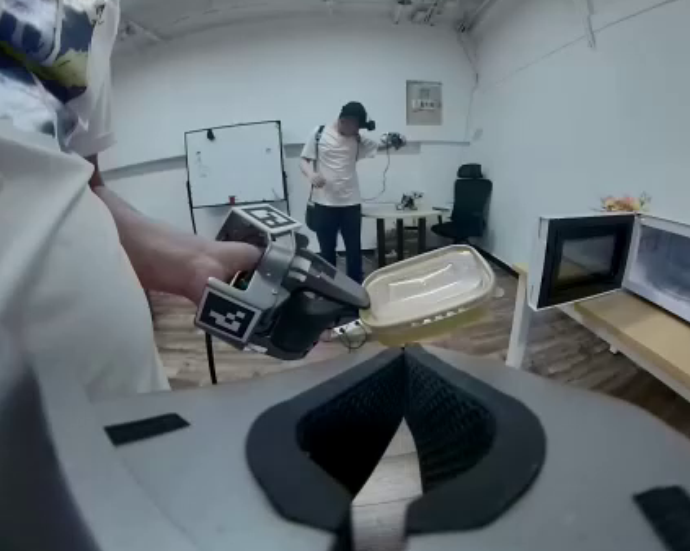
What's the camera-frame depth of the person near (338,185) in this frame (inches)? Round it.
70 inches
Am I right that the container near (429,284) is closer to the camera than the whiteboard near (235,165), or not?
yes
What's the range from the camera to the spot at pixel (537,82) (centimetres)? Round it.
123 centimetres
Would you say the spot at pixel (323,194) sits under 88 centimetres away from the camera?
no
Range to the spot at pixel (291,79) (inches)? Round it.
90 inches
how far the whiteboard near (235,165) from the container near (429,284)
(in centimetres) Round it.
286 centimetres
